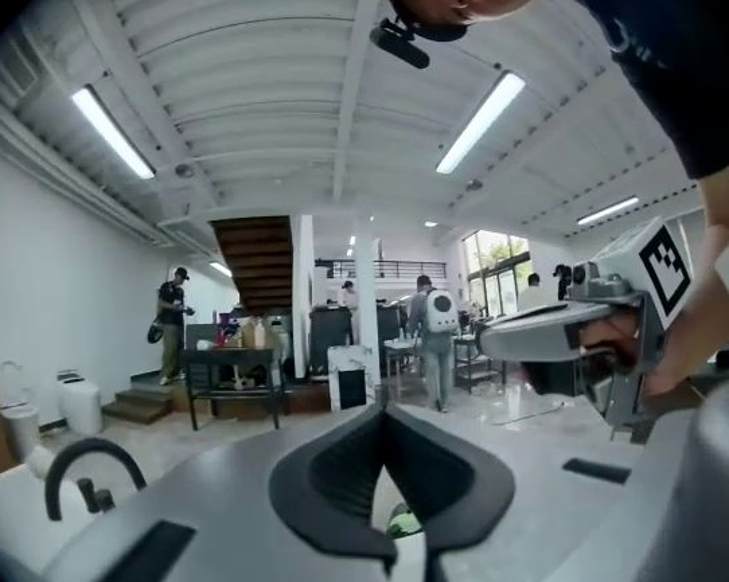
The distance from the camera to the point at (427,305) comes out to 6.6 ft.
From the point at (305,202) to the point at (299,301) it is 4.6 ft.
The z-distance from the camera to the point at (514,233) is 11.2 ft.
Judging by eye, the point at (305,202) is 9.0 ft from the camera.
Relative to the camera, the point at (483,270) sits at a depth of 15.3 ft.
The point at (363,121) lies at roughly 5.6 ft from the camera.
